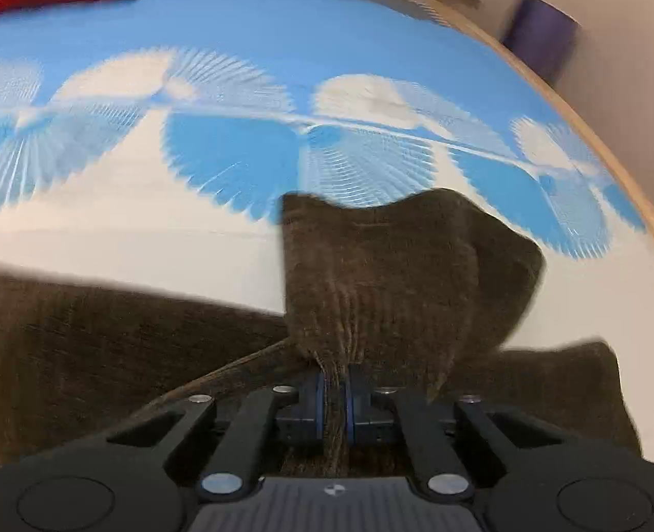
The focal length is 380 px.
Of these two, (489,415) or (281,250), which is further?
(281,250)

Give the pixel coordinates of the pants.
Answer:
(391, 272)

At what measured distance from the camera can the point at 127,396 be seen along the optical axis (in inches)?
5.48

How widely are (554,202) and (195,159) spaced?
39.2cm

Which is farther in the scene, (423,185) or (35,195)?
(423,185)

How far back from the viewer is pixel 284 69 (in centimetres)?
42.6

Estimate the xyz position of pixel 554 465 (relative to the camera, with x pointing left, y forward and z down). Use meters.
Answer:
(-0.042, 0.054, 0.036)

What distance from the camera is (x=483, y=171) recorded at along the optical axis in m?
0.389

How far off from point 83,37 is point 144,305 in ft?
1.684

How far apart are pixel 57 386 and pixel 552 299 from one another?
0.351 meters

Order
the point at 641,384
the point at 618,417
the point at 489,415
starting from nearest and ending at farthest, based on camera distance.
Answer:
the point at 489,415, the point at 618,417, the point at 641,384

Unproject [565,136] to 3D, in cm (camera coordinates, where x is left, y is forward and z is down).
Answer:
(-41.1, 54.4, -23.0)

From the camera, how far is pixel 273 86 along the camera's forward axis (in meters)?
0.389

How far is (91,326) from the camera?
15.1 cm

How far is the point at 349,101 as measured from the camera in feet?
1.340

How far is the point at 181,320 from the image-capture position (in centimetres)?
16.5

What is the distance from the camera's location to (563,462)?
5.4 centimetres

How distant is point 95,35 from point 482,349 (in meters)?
0.619
